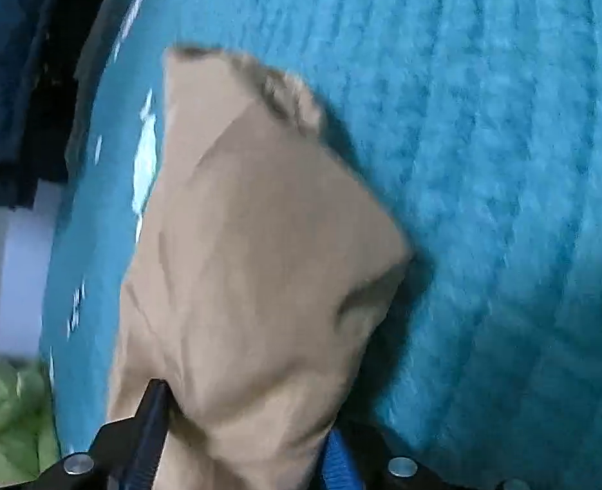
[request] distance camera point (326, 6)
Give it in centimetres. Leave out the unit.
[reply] 14.8
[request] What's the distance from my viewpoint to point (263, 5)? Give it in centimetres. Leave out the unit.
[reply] 19.5
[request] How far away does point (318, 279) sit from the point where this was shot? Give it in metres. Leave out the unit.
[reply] 0.095
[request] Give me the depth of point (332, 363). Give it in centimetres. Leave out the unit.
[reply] 9.6
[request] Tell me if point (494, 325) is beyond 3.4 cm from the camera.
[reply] yes
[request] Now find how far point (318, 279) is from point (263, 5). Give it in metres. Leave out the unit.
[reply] 0.176
